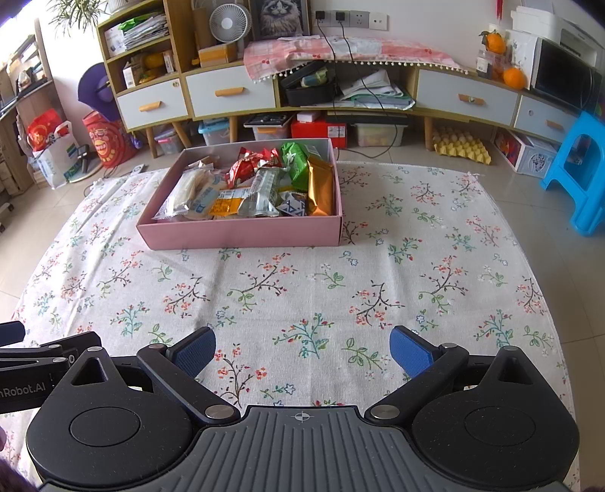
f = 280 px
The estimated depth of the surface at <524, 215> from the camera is 830 millimeters.
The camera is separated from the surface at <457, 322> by 253 millimeters.
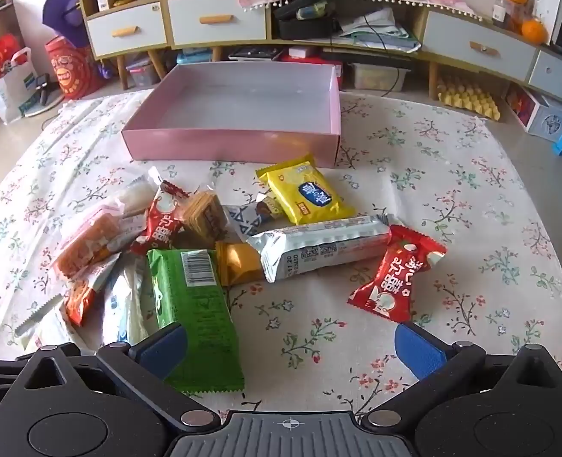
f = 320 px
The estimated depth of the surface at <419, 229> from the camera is 293 millimeters.
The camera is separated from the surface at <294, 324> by 237 millimeters.
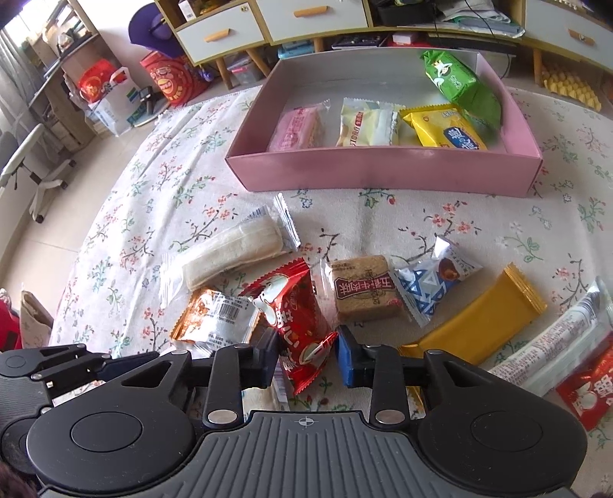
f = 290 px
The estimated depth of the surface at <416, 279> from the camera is 161 millimeters.
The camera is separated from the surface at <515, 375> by 111 millimeters.
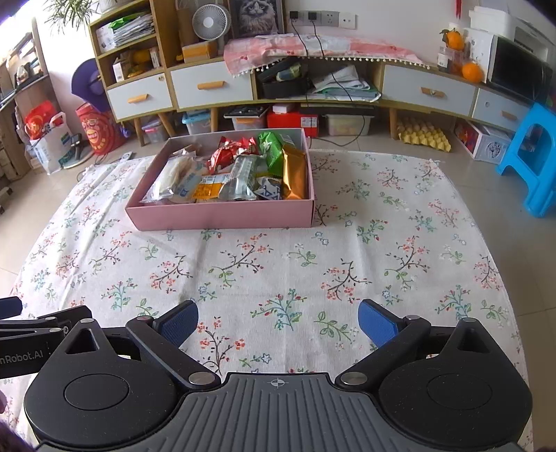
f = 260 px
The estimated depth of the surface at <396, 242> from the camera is 307 millimeters.
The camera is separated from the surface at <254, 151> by 430 millimeters.
